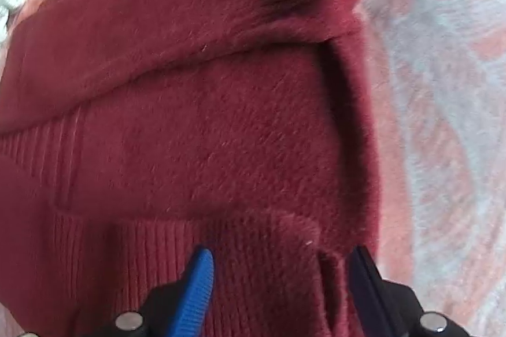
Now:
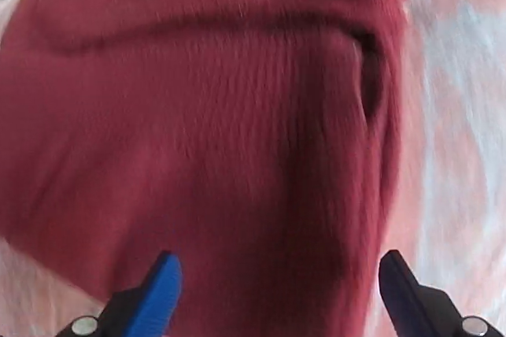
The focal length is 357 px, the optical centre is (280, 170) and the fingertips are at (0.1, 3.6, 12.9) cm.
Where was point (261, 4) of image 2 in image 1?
[221, 38]
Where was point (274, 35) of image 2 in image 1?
[238, 64]
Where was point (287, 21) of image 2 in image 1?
[248, 48]
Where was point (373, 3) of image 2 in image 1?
[326, 13]
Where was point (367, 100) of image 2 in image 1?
[337, 111]
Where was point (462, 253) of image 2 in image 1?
[459, 241]
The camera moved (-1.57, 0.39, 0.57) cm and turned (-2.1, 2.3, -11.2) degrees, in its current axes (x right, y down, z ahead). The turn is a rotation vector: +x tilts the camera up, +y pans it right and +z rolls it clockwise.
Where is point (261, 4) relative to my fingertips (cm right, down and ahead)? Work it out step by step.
Match in image 1: (221, 38)
Lens distortion: large, but it mostly cancels out here
Corrected for the turn = (221, 38) rotated by (2.1, -2.3, 11.2) degrees = (234, 12)
Disparity in x = 234 - 261 = -27 px
Pixels from centre = 234 - 280 = -46 px
Depth = (focal length * move right - pixels from centre * move ahead) / disparity = (357 * (-1.57) - (-46) * 0.57) / (-27) = (-560.49 - (-26.22)) / (-27) = -534.27 / (-27) = 19.8 cm
Right of the camera: about -1.1 cm
Down from the camera: about -10.0 cm
Offset = (right, down, depth) - fingertips = (-1.1, -10.0, 19.8) - (0.1, 3.6, 12.9) = (-1.2, -13.6, 6.9) cm
Between the fingers? no
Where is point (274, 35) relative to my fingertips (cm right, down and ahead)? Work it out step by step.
Match in image 1: (238, 64)
Lens distortion: small
Corrected for the turn = (238, 64) rotated by (2.1, -2.3, 11.2) degrees = (246, 41)
Disparity in x = 246 - 274 = -28 px
Pixels from centre = 246 - 280 = -34 px
Depth = (focal length * move right - pixels from centre * move ahead) / disparity = (357 * (-1.57) - (-34) * 0.57) / (-28) = (-560.49 - (-19.38)) / (-28) = -541.11 / (-28) = 19.3 cm
Right of the camera: about -0.3 cm
Down from the camera: about -7.7 cm
Offset = (right, down, depth) - fingertips = (-0.3, -7.7, 19.3) - (0.1, 3.6, 12.9) = (-0.4, -11.3, 6.4) cm
Between the fingers? no
